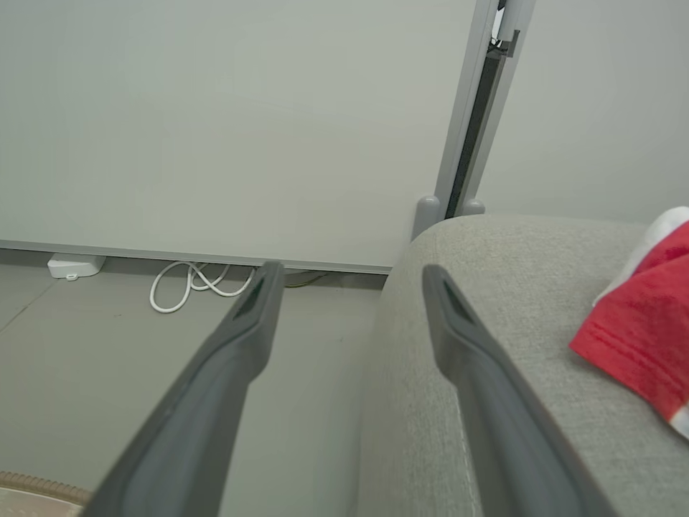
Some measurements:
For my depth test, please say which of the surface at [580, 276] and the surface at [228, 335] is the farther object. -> surface at [580, 276]
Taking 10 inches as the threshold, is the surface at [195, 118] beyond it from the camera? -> Yes.
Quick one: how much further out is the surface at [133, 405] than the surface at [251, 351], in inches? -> 17.7
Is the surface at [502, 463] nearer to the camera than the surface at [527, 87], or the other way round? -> surface at [502, 463]
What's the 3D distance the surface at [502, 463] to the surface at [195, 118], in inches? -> 24.4
